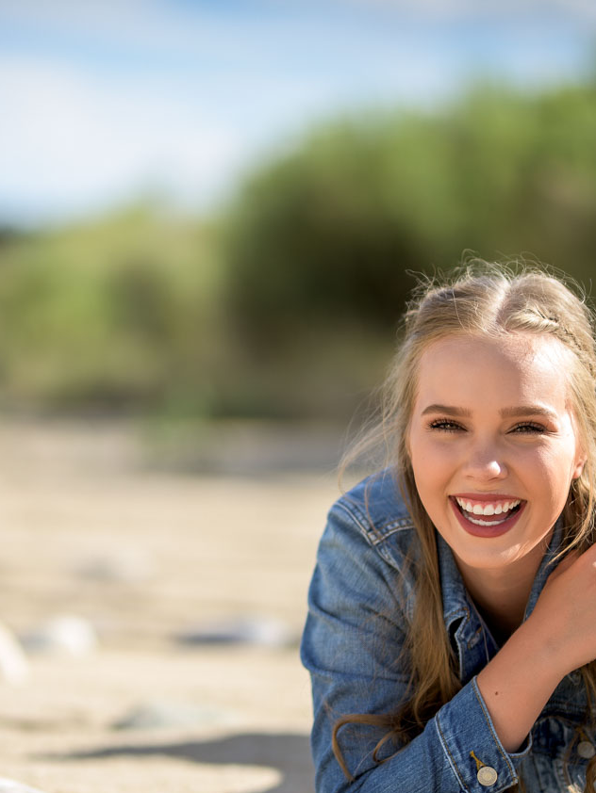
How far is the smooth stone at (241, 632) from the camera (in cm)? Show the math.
Opposite edges: (176, 634), (293, 638)
Real size: about 37.5 cm
Size in the image = sqrt((293 - 176)^2 + (638 - 634)^2) = 117 px
Focal length: about 1190 px
Depth = focal length * real size / size in the image = 1190 * 37.5 / 117 = 381.4 cm
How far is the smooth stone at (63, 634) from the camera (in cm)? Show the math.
Opposite edges: (20, 636), (97, 641)
Real size: about 24.6 cm
Size in the image = sqrt((97 - 20)^2 + (641 - 636)^2) = 77 px
Depth = focal length * real size / size in the image = 1190 * 24.6 / 77 = 380.2 cm
